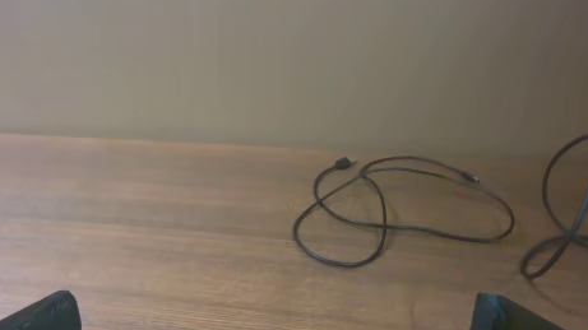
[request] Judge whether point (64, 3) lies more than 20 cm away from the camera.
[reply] Yes
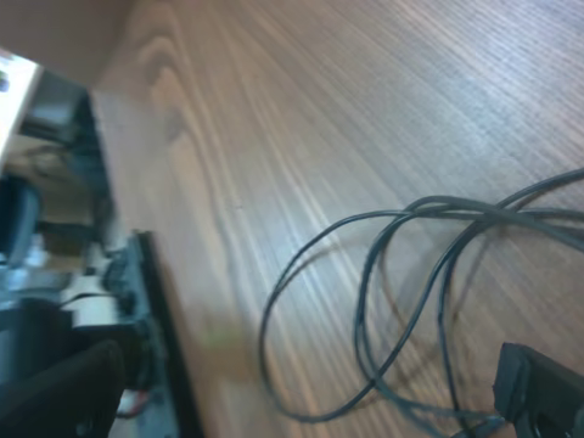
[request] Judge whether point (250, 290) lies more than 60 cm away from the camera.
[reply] No
